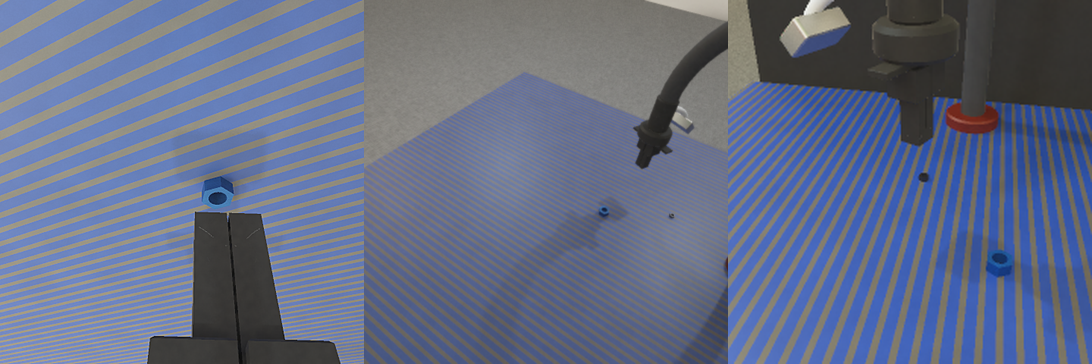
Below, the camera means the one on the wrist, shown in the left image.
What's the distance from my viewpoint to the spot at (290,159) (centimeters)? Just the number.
26.5
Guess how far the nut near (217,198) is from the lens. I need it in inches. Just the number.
11.5
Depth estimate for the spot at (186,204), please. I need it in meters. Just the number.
0.307
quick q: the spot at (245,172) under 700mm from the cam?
yes
